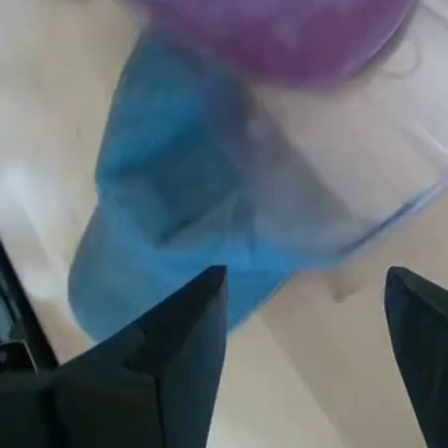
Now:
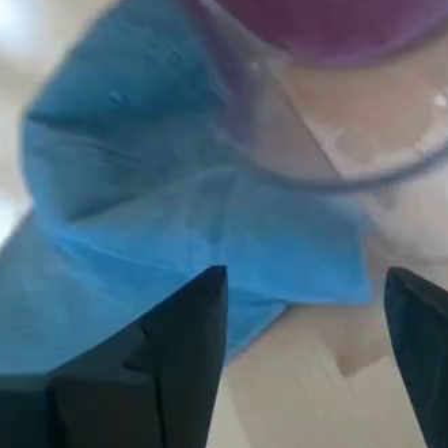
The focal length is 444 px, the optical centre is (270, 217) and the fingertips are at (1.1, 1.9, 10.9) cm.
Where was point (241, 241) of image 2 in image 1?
[268, 245]
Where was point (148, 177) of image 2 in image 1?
[191, 199]
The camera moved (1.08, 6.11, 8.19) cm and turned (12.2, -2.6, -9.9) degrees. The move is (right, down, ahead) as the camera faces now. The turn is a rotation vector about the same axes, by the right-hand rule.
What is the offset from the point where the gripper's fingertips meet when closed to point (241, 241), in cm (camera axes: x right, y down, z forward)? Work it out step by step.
Match in image 1: (268, 245)
Lens distortion: small
Without the rotation = (268, 245) rotated by (-12.2, 2.6, 9.9) degrees = (275, 343)
Parallax in y = 343 − 241 = 102 px
Pixels from centre = 343 − 217 = 126 px
Depth = (focal length × move down − pixels from centre × move ahead) ÷ parallax = (444 × 6.11 − 126 × 8.19) ÷ 102 = (2712.84 − 1031.94) ÷ 102 = 1680.9 ÷ 102 = 16.5 cm
Right of the camera = (x − centre x) × depth ÷ focal length = (241 − 270) × 16.5 ÷ 444 = -1.1 cm
Down from the camera = (y − centre y) × depth ÷ focal length = (241 − 217) × 16.5 ÷ 444 = 0.9 cm
Offset = (right, down, depth) − fingertips = (-1.1, 0.9, 16.5) − (1.1, 1.9, 10.9) = (-2.2, -1.0, 5.6) cm
Between the fingers? no
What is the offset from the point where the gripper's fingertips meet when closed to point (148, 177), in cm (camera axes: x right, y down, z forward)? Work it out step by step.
Match in image 1: (191, 199)
Lens distortion: small
Without the rotation = (191, 199) rotated by (-12.2, 2.6, 9.9) degrees = (207, 282)
Parallax in y = 282 − 177 = 105 px
Pixels from centre = 282 − 217 = 65 px
Depth = (focal length × move down − pixels from centre × move ahead) ÷ parallax = (444 × 6.11 − 65 × 8.19) ÷ 105 = (2712.84 − 532.35) ÷ 105 = 2180.49 ÷ 105 = 20.8 cm
Right of the camera = (x − centre x) × depth ÷ focal length = (148 − 270) × 20.8 ÷ 444 = -5.7 cm
Down from the camera = (y − centre y) × depth ÷ focal length = (177 − 217) × 20.8 ÷ 444 = -1.9 cm
Offset = (right, down, depth) − fingertips = (-5.7, -1.9, 20.8) − (1.1, 1.9, 10.9) = (-6.8, -3.8, 9.9) cm
Between the fingers? no
